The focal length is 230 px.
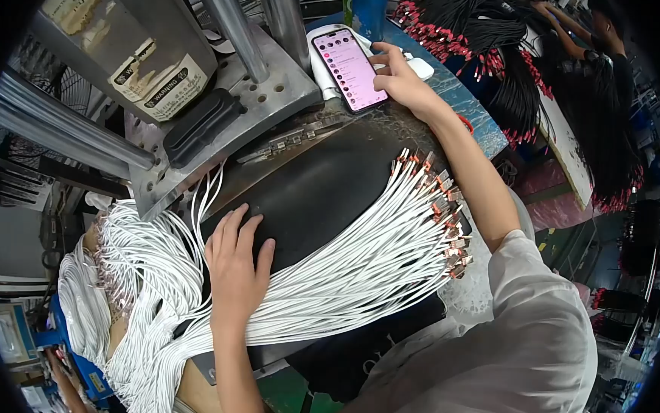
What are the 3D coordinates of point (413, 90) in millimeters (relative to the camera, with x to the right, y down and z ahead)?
(118, -165, 287)

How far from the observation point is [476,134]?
0.35 m

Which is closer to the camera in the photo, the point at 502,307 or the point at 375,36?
the point at 502,307

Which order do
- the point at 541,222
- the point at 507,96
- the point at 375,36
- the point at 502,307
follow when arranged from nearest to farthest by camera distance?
1. the point at 502,307
2. the point at 375,36
3. the point at 507,96
4. the point at 541,222

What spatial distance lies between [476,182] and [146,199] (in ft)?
1.49

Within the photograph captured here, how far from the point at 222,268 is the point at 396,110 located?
363mm

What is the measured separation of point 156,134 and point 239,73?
0.14 meters

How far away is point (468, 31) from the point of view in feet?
1.35

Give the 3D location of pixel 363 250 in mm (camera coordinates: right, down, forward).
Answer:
(45, 59, 307)

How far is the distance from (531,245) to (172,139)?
0.49m

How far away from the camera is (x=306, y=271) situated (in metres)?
0.31

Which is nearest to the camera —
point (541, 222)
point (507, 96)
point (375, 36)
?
point (375, 36)

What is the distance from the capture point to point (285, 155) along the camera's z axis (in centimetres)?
36.4

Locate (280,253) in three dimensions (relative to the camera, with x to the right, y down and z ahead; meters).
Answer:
(-0.072, 0.068, 0.331)

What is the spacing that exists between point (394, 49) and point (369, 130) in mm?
148

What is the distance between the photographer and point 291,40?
0.28 m

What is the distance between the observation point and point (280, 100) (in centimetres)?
24.5

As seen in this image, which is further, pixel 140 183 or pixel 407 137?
pixel 407 137

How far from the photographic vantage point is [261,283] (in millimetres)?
289

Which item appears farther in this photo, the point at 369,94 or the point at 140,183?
the point at 369,94

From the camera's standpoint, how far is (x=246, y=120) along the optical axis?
0.24m

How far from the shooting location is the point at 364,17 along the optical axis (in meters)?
0.29

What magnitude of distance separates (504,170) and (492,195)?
1002mm
